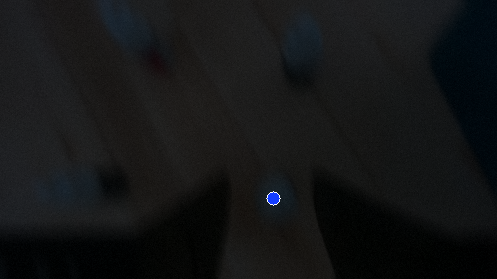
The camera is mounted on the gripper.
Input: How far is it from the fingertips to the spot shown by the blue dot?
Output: About 15 mm straight-line.
